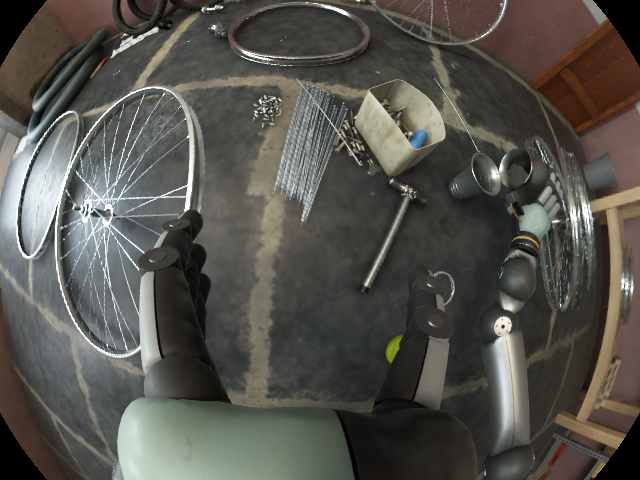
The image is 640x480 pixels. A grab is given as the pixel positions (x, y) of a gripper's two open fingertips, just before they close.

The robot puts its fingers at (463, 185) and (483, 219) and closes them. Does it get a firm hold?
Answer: No

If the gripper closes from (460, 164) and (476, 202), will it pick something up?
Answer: Yes

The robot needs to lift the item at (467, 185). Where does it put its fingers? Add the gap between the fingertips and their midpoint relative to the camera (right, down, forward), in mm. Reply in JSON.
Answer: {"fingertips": [[459, 166], [478, 200]], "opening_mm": 87, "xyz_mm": [326, -124, 391]}

